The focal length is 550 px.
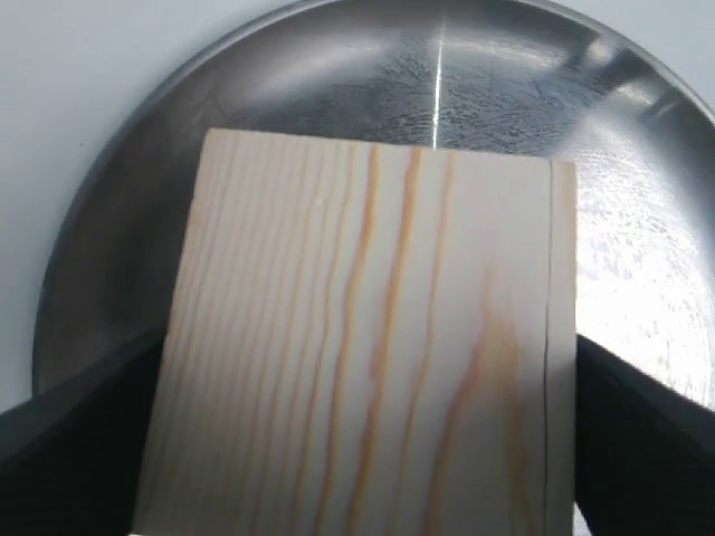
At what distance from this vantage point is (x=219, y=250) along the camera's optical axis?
0.10 m

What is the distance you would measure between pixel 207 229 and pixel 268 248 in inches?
0.49

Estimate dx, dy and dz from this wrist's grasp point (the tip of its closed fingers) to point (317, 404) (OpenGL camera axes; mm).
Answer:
(-8, 6, 23)

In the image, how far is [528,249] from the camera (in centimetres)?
10.3

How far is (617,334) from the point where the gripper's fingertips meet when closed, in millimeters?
121

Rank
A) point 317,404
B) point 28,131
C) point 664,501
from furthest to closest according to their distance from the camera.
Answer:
point 28,131, point 317,404, point 664,501

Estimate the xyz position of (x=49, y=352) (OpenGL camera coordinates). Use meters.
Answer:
(-0.101, -0.035, -0.184)

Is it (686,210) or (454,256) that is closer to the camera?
(454,256)

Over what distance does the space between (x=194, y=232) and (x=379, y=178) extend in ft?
0.12

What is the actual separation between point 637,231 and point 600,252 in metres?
0.01

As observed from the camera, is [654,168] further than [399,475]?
Yes

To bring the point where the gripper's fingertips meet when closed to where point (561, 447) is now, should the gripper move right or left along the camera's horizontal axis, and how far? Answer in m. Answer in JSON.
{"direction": "right", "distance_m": 0.034}

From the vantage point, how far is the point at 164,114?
189 millimetres

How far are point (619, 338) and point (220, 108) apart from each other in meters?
0.16

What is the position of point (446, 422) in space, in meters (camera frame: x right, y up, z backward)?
(0.016, -0.031, -0.096)

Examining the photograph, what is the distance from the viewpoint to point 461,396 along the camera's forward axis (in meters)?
0.10

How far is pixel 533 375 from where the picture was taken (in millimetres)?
98

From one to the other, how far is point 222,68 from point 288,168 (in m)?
0.10

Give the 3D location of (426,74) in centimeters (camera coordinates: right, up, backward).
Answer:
(2.5, 6.1, -19.5)

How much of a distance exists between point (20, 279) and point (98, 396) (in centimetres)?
12.8

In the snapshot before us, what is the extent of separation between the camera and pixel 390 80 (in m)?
0.20

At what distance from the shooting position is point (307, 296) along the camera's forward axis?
10.2 centimetres

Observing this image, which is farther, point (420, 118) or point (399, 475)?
point (420, 118)

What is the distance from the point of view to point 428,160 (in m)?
0.11

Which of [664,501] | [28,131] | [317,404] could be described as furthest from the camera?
[28,131]

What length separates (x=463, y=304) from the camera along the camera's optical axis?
3.97 inches

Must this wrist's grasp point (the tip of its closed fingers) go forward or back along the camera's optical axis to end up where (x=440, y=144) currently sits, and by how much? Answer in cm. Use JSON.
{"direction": "forward", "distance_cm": 7.6}
